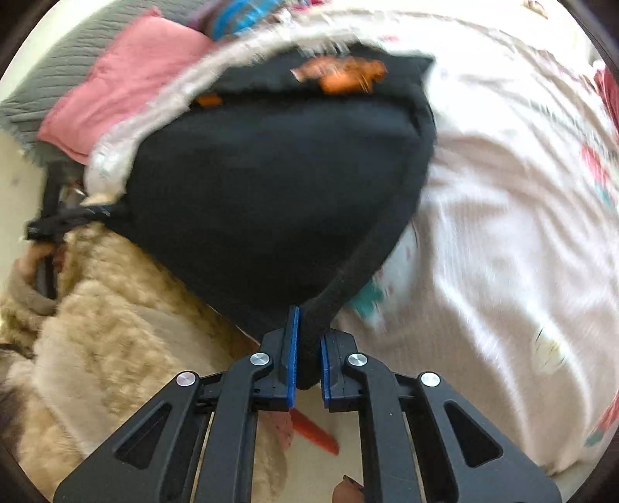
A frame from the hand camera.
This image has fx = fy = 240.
From where this photo was taken, how far away is the spot at pixel x=263, y=197 in centimeters? Just the number.
Answer:
18.8
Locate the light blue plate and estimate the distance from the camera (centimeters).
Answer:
No light blue plate visible
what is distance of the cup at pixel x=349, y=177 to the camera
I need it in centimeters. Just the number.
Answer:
Not found
Depth-wise, which is further back, the spot at pixel x=121, y=149 or the spot at pixel x=204, y=115?
Answer:
spot at pixel x=121, y=149
Roughly how far is the spot at pixel x=412, y=320 from the sheet at pixel x=503, y=193 in the actual scene in centimeters? Just the number.
Answer:
12.9
